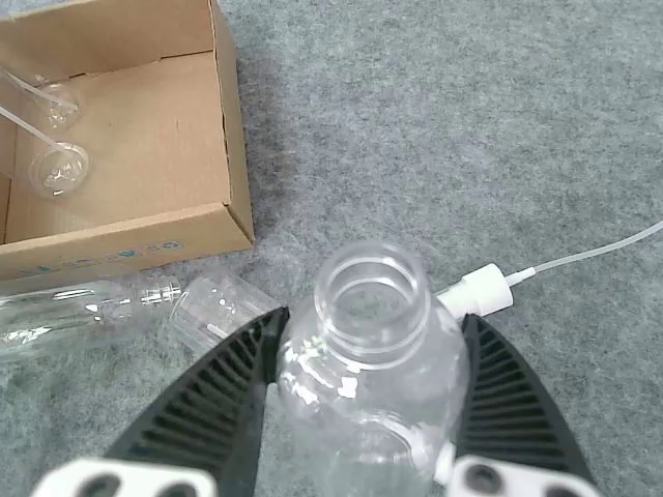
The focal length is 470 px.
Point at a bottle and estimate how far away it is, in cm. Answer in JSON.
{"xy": [371, 375], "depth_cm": 10.7}
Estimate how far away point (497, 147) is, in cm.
30.5
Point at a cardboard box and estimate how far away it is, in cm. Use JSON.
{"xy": [162, 199], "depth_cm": 30.2}
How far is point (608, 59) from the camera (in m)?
0.328
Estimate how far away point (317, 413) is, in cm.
11.1
